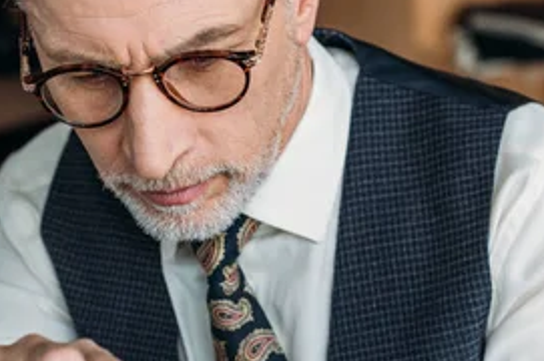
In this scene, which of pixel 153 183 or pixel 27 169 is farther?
pixel 27 169

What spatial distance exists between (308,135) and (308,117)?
0.06 ft

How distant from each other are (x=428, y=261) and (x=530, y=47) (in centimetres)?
257

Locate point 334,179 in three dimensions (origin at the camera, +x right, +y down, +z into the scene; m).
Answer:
(0.06, 0.00, 1.54)

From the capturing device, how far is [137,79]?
1320mm

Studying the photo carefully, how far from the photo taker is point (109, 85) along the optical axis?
1358 millimetres

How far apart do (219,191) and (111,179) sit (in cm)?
10

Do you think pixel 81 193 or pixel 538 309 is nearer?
pixel 538 309

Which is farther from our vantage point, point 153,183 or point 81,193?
point 81,193

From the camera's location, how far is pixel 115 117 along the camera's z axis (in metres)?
1.35

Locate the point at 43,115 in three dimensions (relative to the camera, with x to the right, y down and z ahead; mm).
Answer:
(-668, -190, 4741)

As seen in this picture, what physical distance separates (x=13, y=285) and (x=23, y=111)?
301 centimetres

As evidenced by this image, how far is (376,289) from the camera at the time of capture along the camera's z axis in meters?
1.50

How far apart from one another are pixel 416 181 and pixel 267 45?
0.72 ft

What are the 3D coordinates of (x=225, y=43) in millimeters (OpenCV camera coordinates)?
(-38, -114, 1342)

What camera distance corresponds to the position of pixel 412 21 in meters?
4.19

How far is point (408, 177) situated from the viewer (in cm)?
153

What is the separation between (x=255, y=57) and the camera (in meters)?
1.36

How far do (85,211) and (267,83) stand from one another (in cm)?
33

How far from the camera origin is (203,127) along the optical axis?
1.38 meters

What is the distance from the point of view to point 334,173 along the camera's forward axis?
5.06 ft
